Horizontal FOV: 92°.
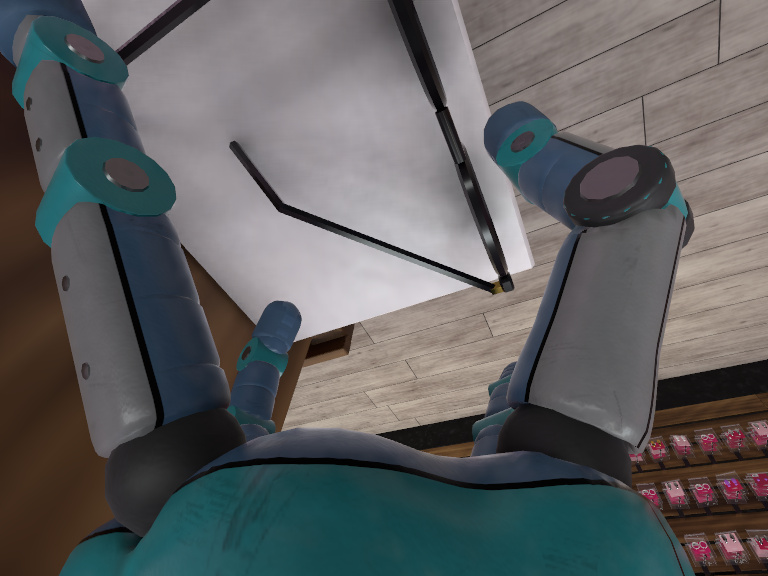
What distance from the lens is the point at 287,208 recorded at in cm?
14.3

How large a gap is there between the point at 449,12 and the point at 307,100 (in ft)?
0.203

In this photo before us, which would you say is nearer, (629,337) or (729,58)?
(629,337)

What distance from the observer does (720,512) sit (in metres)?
1.618

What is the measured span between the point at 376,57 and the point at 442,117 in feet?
0.147

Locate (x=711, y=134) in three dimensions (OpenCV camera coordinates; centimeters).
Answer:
(117.8, -55.2, 133.0)

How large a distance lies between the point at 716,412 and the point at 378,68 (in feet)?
8.346

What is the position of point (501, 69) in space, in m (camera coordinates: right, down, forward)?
(0.401, -0.746, 1.263)

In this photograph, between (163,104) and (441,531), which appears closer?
(441,531)

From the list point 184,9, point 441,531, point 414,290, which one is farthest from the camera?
point 414,290

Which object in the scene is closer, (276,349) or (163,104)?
(276,349)

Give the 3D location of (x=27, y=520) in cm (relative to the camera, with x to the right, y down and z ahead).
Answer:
(-11.1, 7.3, 11.5)

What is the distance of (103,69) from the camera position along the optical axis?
0.065 meters

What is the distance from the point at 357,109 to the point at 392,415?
8.543 feet

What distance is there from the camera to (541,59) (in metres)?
1.235

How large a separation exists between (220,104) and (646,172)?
15.9 cm

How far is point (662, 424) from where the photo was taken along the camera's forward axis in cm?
195.8

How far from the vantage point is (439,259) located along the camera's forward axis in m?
0.193

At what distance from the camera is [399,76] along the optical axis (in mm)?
143

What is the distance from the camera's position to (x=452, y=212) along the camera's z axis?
176 millimetres

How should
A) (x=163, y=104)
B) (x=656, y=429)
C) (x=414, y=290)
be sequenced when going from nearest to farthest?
(x=163, y=104)
(x=414, y=290)
(x=656, y=429)

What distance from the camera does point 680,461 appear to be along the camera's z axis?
1806 millimetres

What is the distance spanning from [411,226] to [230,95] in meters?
0.096
